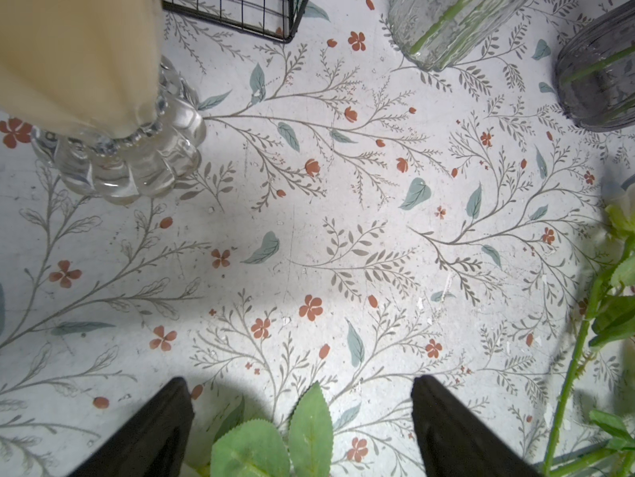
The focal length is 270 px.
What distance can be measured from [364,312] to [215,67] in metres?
0.191

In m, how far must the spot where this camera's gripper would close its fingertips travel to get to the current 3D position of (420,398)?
0.041

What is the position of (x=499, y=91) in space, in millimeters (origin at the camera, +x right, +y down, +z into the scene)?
(171, -130, 265)

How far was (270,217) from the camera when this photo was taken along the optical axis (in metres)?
0.180

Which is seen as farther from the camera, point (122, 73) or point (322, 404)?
point (322, 404)

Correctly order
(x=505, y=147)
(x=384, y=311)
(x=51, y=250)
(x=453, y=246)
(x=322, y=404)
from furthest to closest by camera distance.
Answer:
(x=505, y=147), (x=453, y=246), (x=384, y=311), (x=322, y=404), (x=51, y=250)

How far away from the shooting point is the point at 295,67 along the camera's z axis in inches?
7.76

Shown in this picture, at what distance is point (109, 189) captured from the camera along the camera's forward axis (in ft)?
0.466

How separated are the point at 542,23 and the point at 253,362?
0.418m

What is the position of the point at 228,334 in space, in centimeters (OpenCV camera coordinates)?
(-5.6, 5.6, 16.4)

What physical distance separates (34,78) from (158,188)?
0.303 ft

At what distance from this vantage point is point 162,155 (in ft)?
0.477

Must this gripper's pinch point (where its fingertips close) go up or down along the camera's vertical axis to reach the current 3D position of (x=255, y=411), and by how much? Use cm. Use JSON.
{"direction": "down", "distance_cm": 5.1}

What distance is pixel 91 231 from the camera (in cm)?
14.4

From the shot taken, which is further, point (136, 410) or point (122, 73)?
point (136, 410)

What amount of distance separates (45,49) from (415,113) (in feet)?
0.759

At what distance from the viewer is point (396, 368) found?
0.657ft

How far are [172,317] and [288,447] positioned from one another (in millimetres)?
105

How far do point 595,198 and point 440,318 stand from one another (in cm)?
22.7

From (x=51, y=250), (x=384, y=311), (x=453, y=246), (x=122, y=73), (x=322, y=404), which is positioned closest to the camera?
(x=122, y=73)

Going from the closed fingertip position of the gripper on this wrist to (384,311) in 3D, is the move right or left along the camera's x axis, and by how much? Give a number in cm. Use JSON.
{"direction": "right", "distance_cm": 5.6}

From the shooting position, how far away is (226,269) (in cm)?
16.7

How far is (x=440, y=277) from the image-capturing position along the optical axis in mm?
221

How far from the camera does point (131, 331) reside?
14.6 centimetres

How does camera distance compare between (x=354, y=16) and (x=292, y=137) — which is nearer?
(x=292, y=137)

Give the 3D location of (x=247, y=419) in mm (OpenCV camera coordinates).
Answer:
(-44, 105, 163)

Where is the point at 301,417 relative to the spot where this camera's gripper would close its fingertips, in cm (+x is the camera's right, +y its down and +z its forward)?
(-0.4, 5.7, 7.6)
